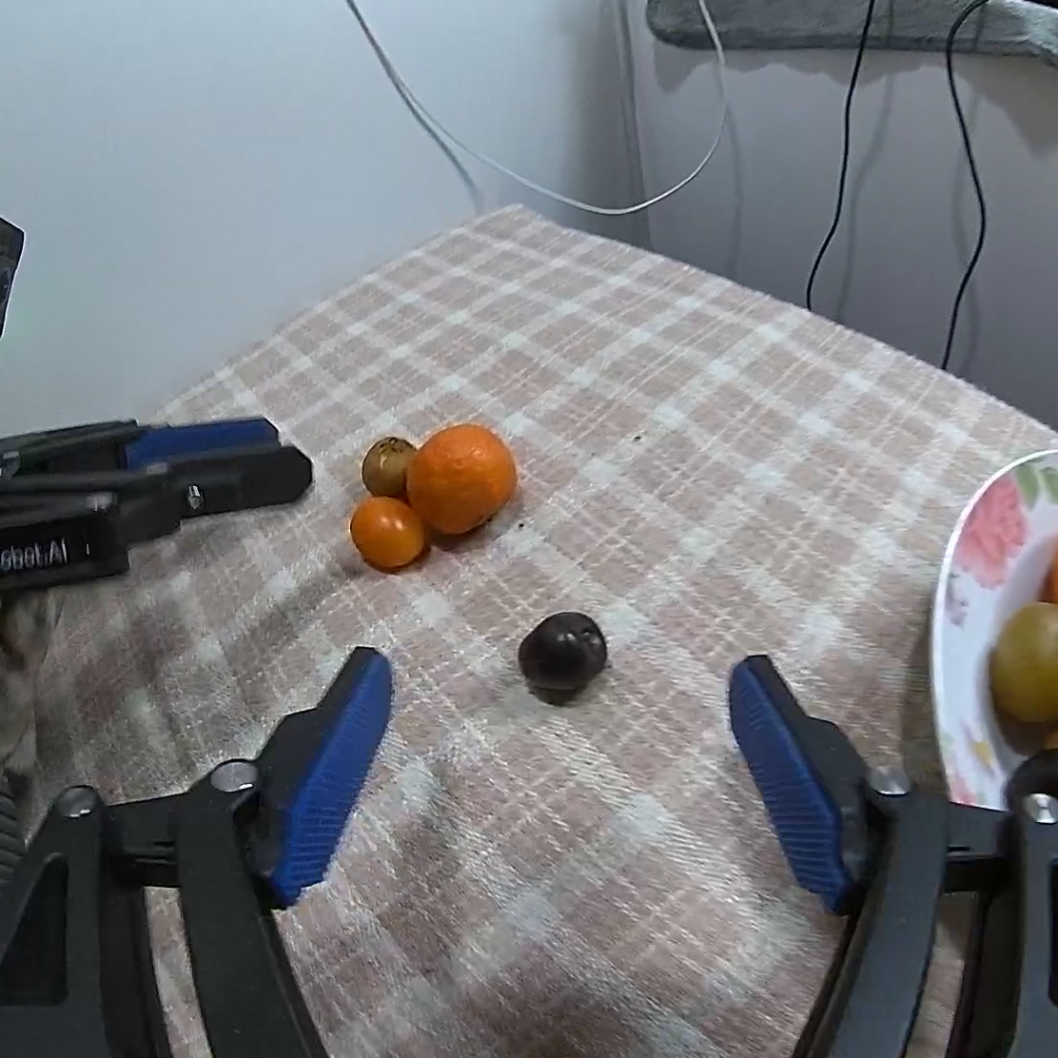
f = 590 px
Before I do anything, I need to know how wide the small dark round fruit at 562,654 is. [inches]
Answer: ~1.0 in
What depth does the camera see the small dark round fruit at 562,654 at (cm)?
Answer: ~15.3 cm
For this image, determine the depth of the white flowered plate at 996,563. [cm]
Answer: ~13.7 cm
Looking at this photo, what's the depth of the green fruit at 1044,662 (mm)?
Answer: ~104 mm
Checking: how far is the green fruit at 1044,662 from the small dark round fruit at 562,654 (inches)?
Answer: ~5.1 in
